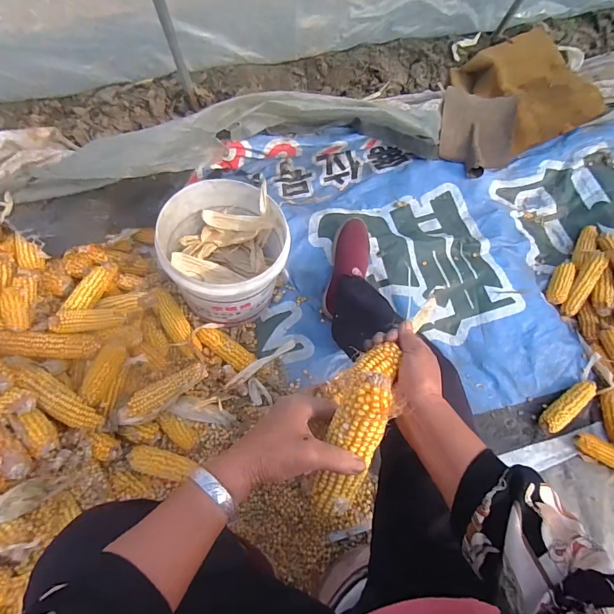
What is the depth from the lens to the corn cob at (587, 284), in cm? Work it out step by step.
Edges: (603, 252), (563, 316)
Actual size parallel to the image plane ≈ 20.4 cm
Apparent size = √((603 − 563)² + (316 − 252)²) = 75 px
Focal length ≈ 380 px
Depth = focal length × actual size ÷ apparent size = 380 × 20.4 ÷ 75 = 103.4 cm
